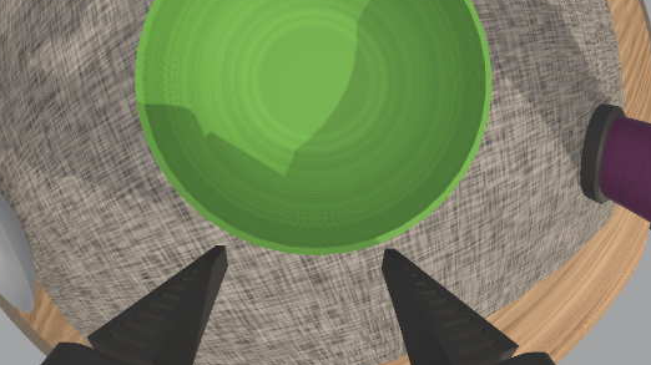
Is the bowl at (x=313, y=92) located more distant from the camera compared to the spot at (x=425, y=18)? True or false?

True.

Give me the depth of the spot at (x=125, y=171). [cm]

Its depth is about 11.3 cm.

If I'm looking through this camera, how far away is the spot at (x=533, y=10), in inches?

The depth is 4.3 in.

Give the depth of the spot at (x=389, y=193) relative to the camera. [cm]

It's 10.5 cm away.

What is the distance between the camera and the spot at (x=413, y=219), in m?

Maybe 0.091 m.

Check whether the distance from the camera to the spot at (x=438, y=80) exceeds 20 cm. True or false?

False.

